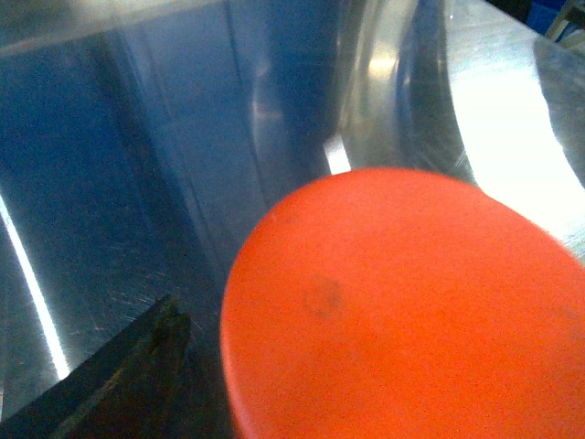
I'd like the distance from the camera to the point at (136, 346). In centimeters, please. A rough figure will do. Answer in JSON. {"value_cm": 7}
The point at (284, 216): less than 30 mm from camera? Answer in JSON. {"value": false}
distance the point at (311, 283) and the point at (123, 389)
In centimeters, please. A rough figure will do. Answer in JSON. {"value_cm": 4}
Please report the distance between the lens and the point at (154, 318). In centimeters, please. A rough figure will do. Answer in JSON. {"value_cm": 8}
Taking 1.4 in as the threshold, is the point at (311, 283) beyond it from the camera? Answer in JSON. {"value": true}
